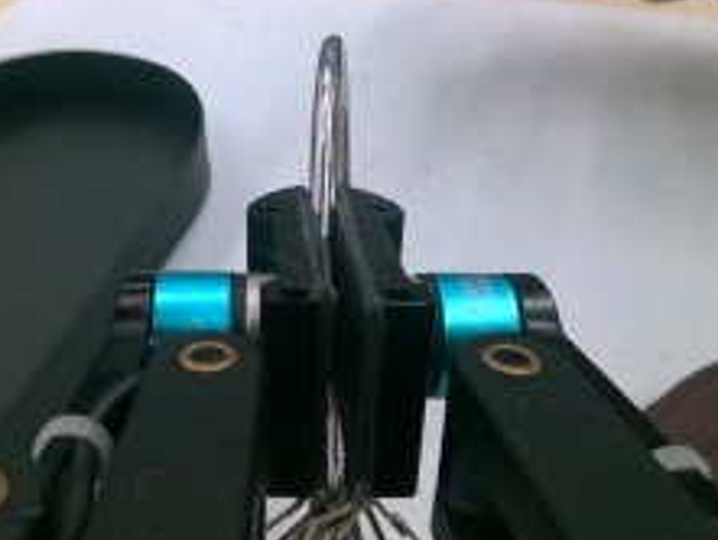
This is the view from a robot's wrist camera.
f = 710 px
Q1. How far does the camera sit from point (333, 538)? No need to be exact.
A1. About 9 cm.

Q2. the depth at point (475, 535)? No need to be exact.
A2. About 8 cm.

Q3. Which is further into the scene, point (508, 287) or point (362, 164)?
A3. Point (362, 164).

